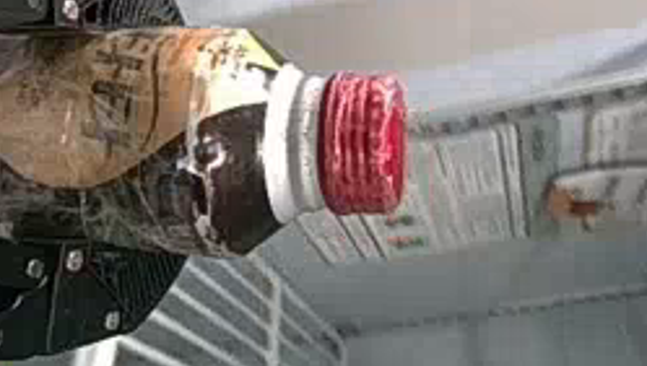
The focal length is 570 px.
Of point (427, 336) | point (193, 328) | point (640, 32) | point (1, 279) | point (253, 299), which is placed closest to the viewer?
point (1, 279)

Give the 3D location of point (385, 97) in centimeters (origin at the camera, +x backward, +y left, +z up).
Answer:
(-12.1, -1.4, 1.9)

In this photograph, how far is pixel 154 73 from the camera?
0.122 meters

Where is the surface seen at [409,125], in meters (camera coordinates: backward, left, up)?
(-0.286, -0.044, 0.029)

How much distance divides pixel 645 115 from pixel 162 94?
9.78 inches

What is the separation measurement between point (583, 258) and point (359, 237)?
0.171 meters

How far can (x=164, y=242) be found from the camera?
0.131m

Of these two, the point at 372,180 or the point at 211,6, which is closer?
the point at 372,180

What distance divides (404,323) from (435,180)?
0.230m

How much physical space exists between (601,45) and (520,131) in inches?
2.48

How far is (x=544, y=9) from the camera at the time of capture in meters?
0.221

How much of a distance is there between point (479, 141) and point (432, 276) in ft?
0.575

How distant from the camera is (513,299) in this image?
478mm

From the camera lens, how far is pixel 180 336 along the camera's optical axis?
29.4cm

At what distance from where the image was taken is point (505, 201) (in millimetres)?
343

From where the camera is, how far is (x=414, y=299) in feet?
1.568

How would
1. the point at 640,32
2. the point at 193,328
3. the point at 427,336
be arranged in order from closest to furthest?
the point at 640,32 < the point at 193,328 < the point at 427,336

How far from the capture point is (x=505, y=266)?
0.425 metres

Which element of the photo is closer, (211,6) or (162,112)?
(162,112)

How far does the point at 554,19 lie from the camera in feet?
0.734

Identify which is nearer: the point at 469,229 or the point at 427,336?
the point at 469,229

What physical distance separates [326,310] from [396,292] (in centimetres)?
6.6

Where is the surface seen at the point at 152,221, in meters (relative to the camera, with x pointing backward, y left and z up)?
(-0.126, 0.037, -0.008)
